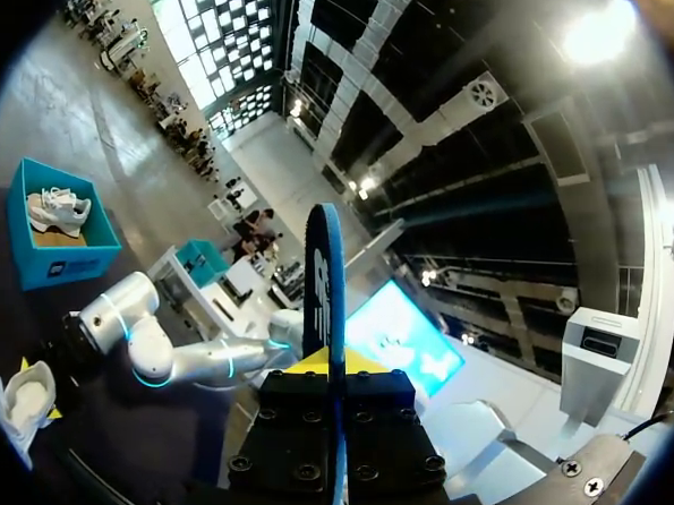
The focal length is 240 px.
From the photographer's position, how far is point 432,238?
6858 mm

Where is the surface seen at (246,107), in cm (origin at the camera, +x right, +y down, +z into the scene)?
(-350.4, -563.0, 755.6)

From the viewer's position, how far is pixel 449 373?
165.4 centimetres

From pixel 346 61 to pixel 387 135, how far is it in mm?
2306

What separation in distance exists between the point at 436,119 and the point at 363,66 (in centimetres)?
220.7

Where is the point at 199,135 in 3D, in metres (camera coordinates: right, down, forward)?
(-4.690, -4.025, 6.523)

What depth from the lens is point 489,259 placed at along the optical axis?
5301 millimetres

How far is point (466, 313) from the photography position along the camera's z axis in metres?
7.14

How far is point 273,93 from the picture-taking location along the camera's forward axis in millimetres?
7850

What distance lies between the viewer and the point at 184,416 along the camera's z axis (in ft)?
1.49

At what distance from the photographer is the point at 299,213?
8248 millimetres

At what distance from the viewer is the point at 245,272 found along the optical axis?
3567mm

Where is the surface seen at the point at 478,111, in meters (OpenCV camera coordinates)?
(2.546, -2.562, 3.222)

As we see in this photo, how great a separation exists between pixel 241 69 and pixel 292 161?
4.16m

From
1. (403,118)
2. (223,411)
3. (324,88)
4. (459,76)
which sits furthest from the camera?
(324,88)

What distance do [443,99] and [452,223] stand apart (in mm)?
3290

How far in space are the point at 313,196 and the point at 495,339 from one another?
816.3 centimetres

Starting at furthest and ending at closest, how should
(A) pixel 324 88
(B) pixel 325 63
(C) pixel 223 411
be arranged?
1. (A) pixel 324 88
2. (B) pixel 325 63
3. (C) pixel 223 411

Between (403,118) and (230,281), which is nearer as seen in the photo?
(230,281)

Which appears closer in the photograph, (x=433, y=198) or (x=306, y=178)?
(x=433, y=198)

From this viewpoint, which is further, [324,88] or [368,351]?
[324,88]

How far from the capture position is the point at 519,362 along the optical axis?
5.49 m

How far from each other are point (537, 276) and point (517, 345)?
9.913 feet
